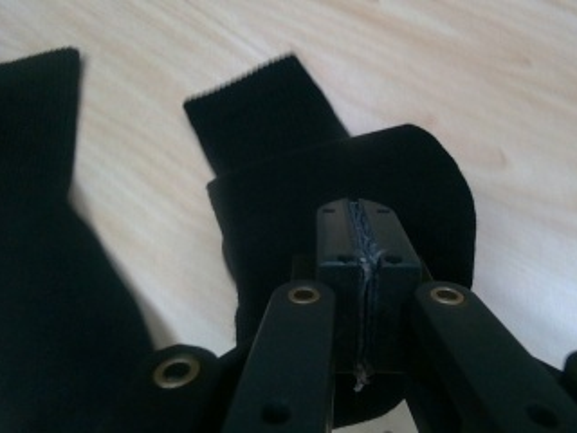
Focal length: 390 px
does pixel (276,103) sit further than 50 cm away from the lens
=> Nope.
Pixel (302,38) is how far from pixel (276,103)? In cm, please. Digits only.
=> 5.0
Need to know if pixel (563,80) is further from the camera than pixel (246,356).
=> Yep.
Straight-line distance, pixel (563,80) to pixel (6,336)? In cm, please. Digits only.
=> 31.3
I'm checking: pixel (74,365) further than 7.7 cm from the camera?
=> Yep.
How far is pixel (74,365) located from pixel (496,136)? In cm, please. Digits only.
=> 23.3
